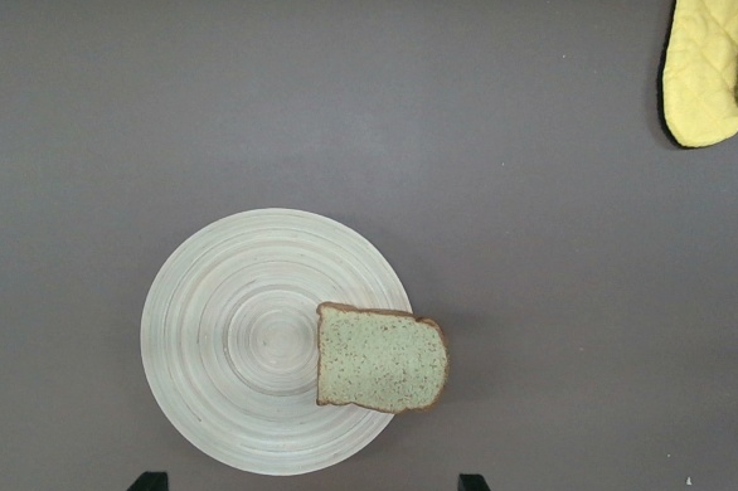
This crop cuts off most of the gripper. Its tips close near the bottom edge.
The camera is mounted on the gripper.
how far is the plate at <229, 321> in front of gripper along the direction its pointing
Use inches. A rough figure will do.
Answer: It's 15 inches.
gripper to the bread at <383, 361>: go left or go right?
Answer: Right, that's it.
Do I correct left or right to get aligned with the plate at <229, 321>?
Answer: Left, no doubt.
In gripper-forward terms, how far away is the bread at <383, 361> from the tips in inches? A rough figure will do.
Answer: Approx. 14 inches.
